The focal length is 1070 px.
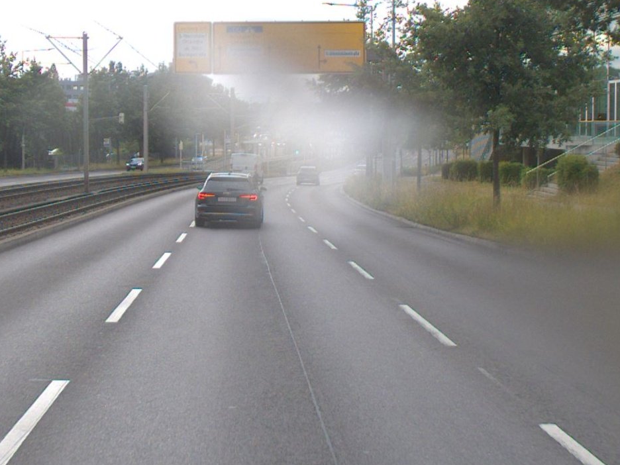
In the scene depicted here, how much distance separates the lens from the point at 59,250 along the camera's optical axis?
19564 millimetres

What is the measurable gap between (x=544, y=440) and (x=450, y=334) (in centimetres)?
409

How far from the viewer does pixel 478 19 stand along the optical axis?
26919mm

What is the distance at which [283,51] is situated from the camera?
182ft

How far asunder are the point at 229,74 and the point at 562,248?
126ft

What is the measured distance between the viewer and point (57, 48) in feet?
172

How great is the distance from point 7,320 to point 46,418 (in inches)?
173

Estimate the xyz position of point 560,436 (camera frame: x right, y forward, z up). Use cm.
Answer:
(149, 650, -115)

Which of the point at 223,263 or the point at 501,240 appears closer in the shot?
the point at 223,263

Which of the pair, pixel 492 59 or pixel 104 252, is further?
pixel 492 59

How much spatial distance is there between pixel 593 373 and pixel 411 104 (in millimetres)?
31833

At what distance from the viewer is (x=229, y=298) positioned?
42.3 feet

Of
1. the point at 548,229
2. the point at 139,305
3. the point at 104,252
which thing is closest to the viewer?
the point at 139,305

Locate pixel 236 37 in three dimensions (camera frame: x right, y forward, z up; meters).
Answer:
(-3.87, 55.41, 9.74)

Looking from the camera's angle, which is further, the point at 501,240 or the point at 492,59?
the point at 492,59

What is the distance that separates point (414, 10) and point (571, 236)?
34.6ft

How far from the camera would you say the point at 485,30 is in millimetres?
26861

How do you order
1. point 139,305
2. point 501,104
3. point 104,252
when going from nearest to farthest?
point 139,305, point 104,252, point 501,104

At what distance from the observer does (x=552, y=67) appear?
2821cm

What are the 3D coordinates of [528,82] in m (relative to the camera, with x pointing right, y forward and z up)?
(5.82, 28.67, 3.82)

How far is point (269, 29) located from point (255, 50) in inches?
50.6

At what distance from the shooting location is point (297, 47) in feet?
182

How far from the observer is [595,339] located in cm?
1027
